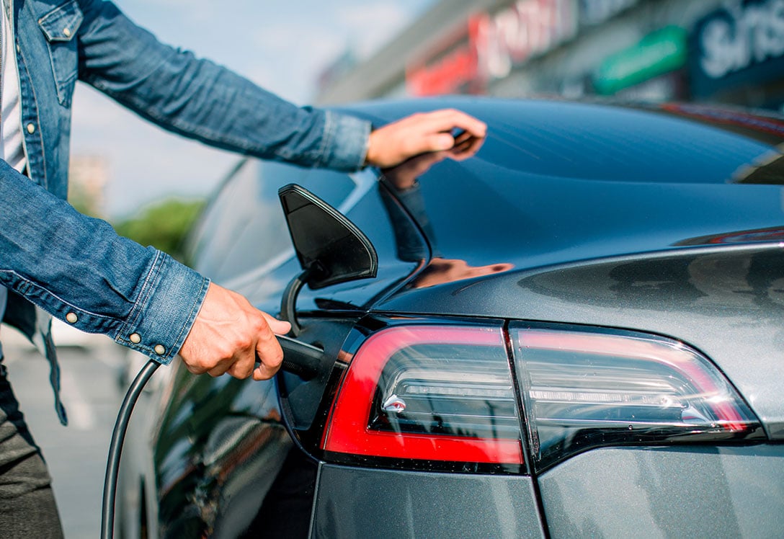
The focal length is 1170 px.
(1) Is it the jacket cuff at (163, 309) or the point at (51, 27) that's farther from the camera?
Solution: the point at (51, 27)
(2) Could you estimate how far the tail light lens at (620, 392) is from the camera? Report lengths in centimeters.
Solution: 114.4 centimeters
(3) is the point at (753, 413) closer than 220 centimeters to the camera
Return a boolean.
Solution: true
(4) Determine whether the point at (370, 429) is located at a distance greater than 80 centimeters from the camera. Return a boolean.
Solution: true
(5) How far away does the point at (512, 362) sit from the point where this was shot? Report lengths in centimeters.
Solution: 115.9 centimeters
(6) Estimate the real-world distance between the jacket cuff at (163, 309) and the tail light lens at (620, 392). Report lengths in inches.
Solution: 19.5 inches
